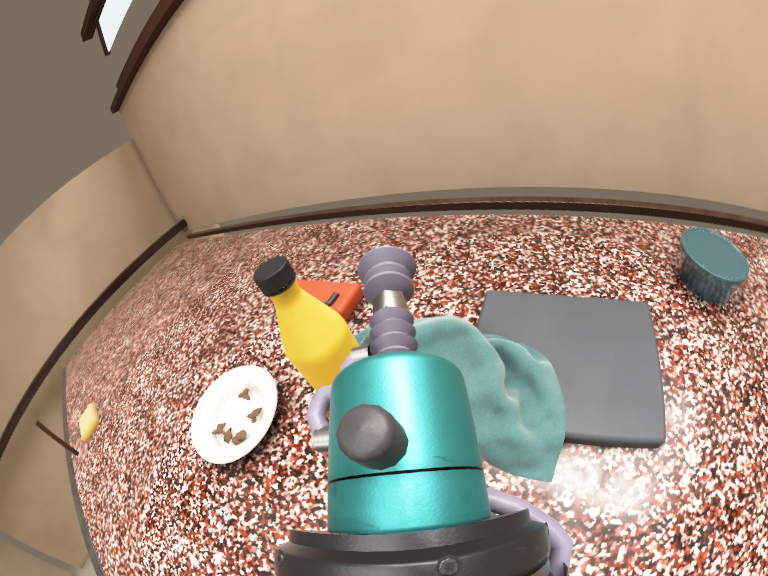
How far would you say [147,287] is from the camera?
93.8cm

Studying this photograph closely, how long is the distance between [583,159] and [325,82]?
2.211ft

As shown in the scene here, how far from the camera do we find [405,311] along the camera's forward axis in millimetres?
100

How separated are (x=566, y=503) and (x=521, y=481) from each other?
0.047 m

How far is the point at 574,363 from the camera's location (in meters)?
0.244

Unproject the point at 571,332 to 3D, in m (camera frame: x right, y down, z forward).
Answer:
(0.202, 0.048, 0.271)

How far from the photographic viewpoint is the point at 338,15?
1.613 feet

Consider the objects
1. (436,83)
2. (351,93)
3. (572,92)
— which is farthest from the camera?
(351,93)

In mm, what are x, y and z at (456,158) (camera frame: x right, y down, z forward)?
(180, -321, 666)

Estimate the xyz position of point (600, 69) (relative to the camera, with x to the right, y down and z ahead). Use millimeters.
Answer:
(439, -443, 361)

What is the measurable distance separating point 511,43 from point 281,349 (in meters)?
0.725

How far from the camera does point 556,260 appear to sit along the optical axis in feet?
1.246

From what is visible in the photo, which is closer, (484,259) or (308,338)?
(308,338)

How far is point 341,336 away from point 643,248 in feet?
1.515

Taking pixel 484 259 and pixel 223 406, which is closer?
pixel 223 406

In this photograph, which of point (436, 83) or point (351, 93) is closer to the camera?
point (436, 83)

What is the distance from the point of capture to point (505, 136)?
1.877 feet

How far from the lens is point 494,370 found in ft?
0.787

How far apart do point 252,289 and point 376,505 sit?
0.615m

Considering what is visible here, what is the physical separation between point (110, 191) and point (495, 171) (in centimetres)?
196.2

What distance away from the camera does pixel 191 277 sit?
0.799 m

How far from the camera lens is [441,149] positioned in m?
0.666

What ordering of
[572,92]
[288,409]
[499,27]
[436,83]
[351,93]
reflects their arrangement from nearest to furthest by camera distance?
[288,409], [499,27], [572,92], [436,83], [351,93]
